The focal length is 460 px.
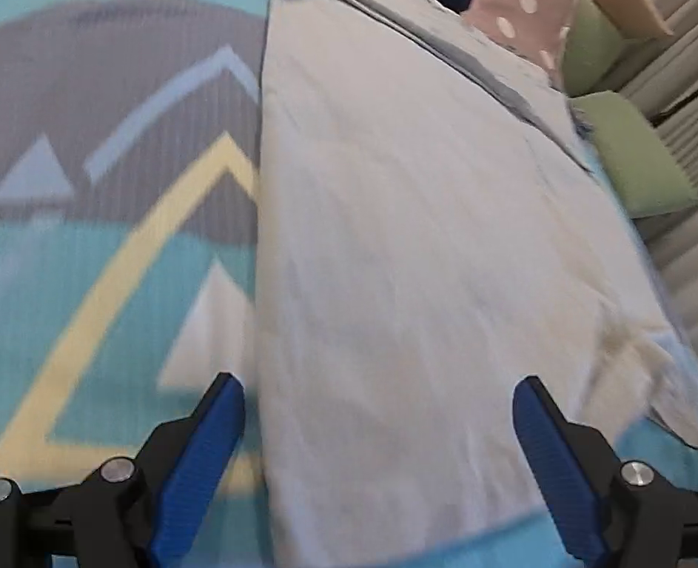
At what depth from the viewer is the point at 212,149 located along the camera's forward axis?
16.3 centimetres

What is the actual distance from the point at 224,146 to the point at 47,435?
0.122 m

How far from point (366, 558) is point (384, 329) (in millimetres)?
76

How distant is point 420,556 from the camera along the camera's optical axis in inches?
4.72

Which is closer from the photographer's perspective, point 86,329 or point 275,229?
point 86,329

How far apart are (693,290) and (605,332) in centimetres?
137.5

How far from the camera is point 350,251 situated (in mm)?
165

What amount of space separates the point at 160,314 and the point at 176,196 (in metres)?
0.045

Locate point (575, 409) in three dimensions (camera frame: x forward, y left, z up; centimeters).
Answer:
(19.1, -10.6, -6.0)

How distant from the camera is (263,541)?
0.104 m

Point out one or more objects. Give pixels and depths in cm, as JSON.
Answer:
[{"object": "pale blue garment", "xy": [436, 252], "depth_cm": 19.2}]

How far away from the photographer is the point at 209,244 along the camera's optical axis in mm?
142

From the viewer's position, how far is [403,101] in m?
0.249

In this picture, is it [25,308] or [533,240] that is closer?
[25,308]

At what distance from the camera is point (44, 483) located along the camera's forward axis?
0.083m

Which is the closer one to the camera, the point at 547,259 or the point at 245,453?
the point at 245,453

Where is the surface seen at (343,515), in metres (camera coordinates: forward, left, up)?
(0.114, 0.002, -0.064)

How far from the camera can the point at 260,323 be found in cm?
13.5
